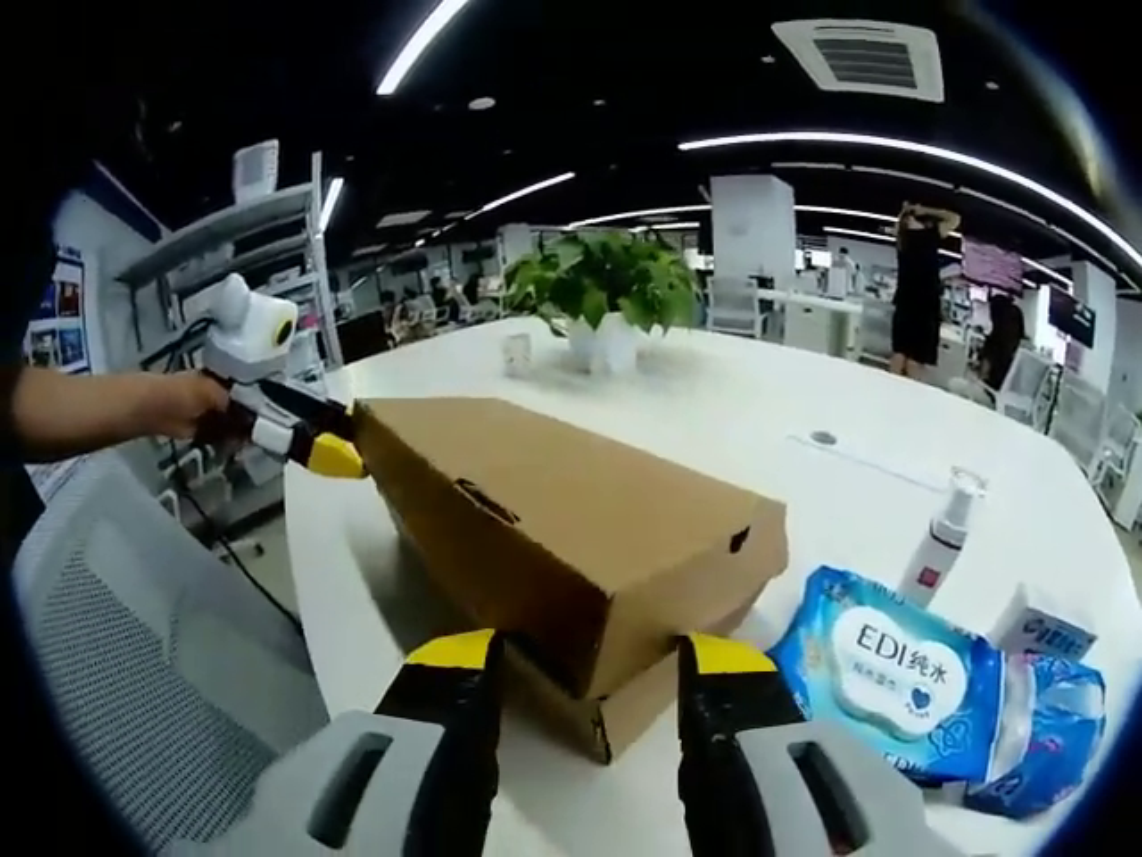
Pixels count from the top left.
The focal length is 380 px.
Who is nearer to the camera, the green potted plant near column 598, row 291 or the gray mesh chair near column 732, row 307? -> The green potted plant.
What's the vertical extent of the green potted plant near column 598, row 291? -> 0.26 m.
